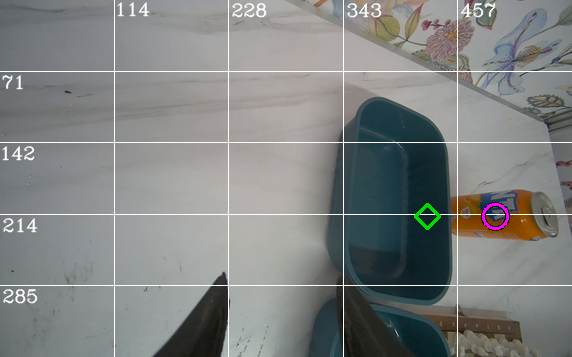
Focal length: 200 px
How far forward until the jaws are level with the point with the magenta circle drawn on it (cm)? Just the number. 16.4
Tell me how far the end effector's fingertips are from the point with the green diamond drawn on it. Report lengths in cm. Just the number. 30.6
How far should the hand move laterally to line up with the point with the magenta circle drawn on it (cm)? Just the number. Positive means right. 30.6
